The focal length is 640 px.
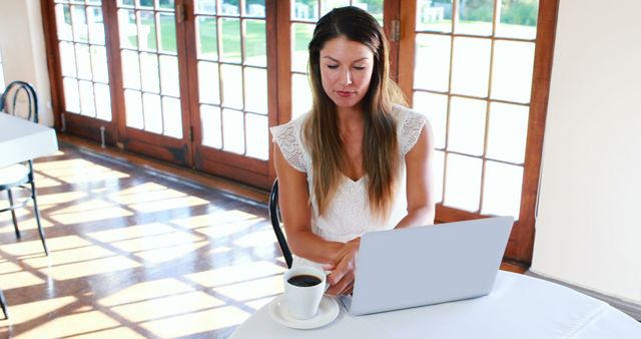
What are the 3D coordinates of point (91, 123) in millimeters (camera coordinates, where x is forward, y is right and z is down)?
(5254, -1885, -375)

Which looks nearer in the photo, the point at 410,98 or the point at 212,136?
the point at 410,98

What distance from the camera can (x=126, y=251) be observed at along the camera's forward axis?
3346 mm

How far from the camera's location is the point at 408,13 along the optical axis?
10.5 feet

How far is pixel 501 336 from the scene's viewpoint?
1169 millimetres

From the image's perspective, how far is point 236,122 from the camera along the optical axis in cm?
424

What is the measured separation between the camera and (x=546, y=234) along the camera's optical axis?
2.88m

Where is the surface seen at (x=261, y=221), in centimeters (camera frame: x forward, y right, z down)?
(374, -34, 30)

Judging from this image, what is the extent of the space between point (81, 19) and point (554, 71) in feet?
12.4

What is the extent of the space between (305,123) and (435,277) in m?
0.66

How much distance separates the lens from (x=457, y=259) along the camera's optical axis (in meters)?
1.22

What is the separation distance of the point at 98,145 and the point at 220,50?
1.67 meters

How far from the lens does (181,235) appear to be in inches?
140

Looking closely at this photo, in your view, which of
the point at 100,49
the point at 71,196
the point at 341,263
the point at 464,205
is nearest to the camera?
the point at 341,263

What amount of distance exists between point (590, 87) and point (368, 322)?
6.02 ft

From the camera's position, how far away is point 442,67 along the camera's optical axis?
319 cm

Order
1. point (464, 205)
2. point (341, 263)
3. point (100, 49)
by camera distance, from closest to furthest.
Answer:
1. point (341, 263)
2. point (464, 205)
3. point (100, 49)

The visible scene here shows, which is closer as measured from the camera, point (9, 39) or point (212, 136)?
point (212, 136)

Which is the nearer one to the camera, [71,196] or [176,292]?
[176,292]

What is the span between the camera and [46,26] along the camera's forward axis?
5.24 metres

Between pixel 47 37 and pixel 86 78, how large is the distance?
0.50m

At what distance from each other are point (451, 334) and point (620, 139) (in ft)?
5.76

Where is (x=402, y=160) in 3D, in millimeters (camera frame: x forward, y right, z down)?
(1710, 219, -23)
